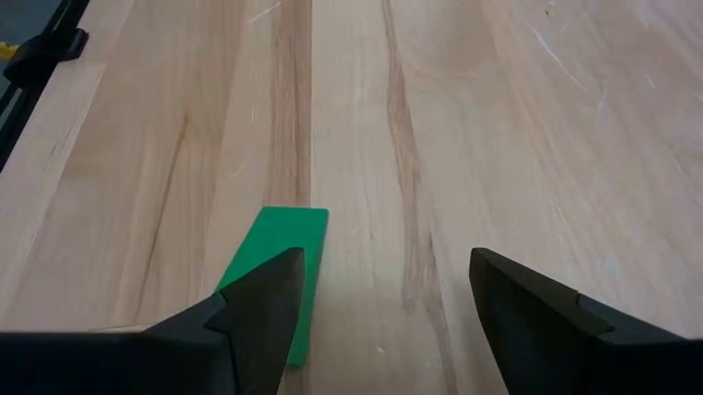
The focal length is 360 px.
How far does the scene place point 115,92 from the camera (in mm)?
214

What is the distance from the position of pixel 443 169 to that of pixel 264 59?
0.123 meters

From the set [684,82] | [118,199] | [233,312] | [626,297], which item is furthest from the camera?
[118,199]

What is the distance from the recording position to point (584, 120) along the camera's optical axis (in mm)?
144

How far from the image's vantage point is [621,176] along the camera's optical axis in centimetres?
13.0

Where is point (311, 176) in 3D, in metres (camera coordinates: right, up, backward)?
(-0.018, 0.010, -0.157)

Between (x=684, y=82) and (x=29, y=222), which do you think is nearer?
(x=684, y=82)

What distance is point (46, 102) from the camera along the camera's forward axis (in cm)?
22.2

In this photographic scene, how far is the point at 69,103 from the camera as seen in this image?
0.711 ft

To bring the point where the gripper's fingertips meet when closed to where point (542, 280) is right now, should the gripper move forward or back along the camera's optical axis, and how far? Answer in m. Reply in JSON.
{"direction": "back", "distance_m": 0.028}

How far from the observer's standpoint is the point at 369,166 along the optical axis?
15.3cm

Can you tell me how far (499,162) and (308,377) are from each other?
4.20 inches

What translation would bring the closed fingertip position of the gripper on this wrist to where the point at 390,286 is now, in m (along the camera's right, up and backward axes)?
(0.003, -0.013, -0.018)

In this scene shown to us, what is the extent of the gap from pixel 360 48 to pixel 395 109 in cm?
4.8

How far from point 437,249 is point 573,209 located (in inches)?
2.00

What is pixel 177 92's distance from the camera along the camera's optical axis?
0.663 feet

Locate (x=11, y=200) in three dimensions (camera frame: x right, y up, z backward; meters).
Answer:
(-0.179, -0.001, -0.186)

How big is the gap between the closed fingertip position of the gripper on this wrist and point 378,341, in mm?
31

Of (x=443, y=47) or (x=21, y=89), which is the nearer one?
(x=443, y=47)

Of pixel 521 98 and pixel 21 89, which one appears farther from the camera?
pixel 21 89

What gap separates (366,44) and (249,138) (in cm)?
8.0

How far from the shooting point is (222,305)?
0.225ft

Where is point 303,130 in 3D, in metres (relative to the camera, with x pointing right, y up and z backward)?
(-0.024, 0.033, -0.170)

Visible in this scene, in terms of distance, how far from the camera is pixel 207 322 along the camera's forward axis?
62 millimetres

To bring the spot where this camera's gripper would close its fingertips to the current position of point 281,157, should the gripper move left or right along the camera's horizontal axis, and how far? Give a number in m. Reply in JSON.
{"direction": "left", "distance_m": 0.044}

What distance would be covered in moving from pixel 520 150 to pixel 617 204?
0.038 metres

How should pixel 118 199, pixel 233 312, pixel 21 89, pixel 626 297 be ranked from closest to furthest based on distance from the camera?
pixel 233 312
pixel 626 297
pixel 118 199
pixel 21 89
